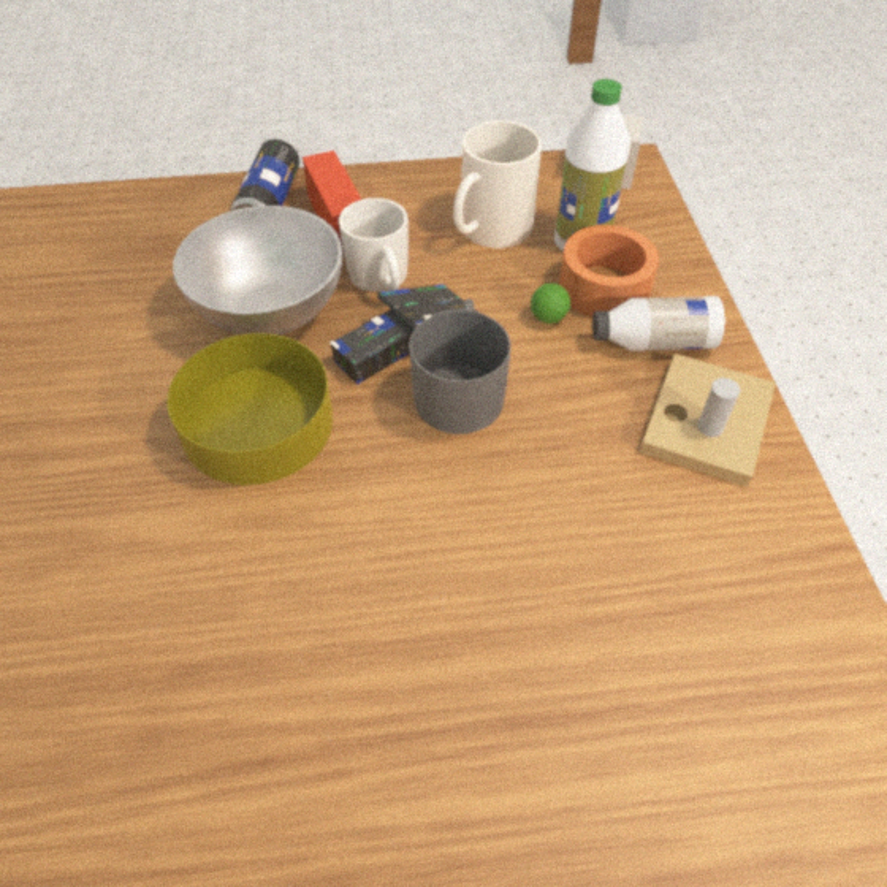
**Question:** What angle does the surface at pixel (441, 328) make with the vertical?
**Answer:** 1°

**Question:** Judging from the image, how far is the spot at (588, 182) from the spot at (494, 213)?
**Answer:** 11.1 cm

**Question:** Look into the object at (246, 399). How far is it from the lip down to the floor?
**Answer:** 4.8 cm

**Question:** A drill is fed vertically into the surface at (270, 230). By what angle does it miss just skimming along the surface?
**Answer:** 21°

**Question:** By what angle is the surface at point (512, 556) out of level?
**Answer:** 0°

